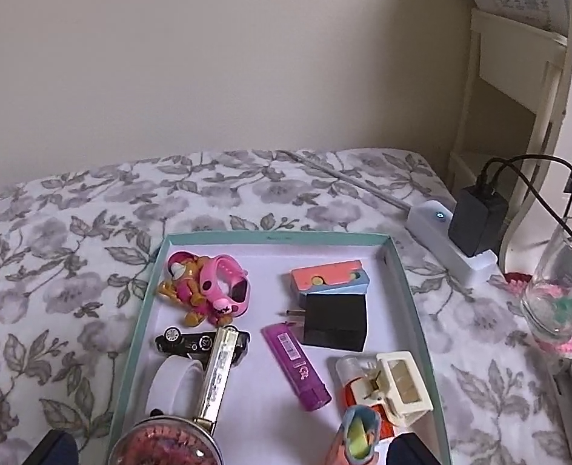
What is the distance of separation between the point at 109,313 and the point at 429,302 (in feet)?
1.024

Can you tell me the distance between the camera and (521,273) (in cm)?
39.7

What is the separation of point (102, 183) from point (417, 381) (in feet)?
1.627

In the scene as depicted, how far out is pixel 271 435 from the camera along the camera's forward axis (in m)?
0.234

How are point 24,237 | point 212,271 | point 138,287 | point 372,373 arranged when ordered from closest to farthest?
point 372,373 → point 212,271 → point 138,287 → point 24,237

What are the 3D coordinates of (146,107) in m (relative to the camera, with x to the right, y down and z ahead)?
(-0.209, -0.209, 0.544)

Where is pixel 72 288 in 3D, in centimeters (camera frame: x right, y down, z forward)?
(-22.4, 5.1, 34.6)

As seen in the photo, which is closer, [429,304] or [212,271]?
[212,271]

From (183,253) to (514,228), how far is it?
1.206 ft

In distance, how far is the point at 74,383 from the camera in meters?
0.257

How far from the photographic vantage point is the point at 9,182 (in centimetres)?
55.6

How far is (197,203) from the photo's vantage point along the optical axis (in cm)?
46.3

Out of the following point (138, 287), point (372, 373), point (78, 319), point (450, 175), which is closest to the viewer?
point (372, 373)

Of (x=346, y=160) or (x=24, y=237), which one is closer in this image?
(x=24, y=237)

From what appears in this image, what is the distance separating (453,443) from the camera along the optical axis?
23.1 centimetres

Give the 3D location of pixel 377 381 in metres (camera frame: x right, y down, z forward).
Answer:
(0.065, 0.098, 0.236)

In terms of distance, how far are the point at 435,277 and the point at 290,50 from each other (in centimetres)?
38.6

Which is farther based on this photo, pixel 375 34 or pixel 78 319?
pixel 375 34

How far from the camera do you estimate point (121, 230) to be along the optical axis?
41.5 centimetres

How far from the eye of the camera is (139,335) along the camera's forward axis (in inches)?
10.73

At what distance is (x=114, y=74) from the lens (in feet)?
1.671

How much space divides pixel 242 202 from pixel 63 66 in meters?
0.376

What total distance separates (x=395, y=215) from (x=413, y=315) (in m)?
0.185
